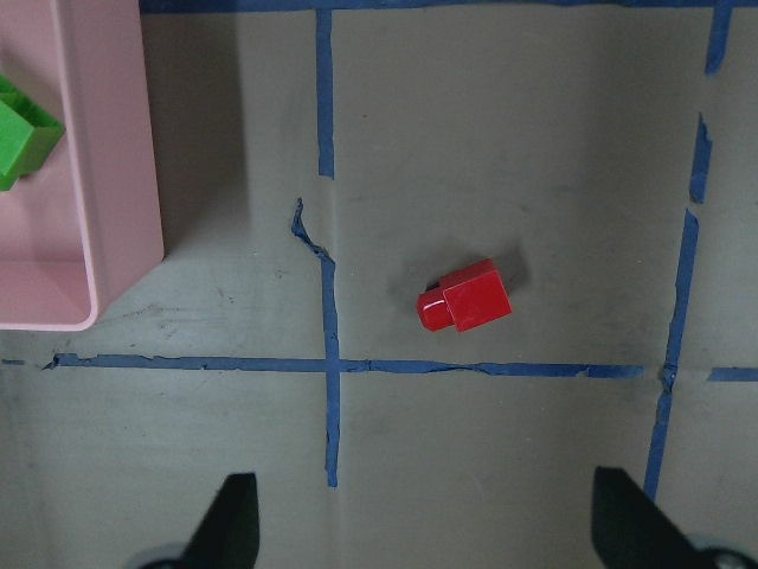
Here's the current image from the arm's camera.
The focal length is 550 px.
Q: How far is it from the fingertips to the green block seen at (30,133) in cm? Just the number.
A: 31.7
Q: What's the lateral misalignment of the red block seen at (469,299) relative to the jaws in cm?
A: 4.3 right
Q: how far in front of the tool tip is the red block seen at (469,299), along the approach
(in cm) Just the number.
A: 18.9
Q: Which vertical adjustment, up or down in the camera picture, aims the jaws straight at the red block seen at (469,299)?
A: up
